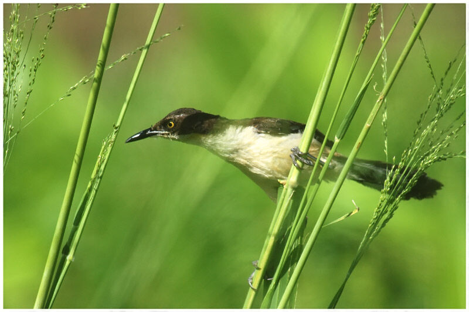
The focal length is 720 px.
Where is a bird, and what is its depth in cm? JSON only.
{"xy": [271, 150], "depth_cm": 52.1}
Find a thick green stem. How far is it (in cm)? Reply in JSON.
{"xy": [304, 147], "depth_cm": 41.9}
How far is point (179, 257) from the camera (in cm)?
56.6
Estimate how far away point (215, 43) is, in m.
0.633
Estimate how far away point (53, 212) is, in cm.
60.5
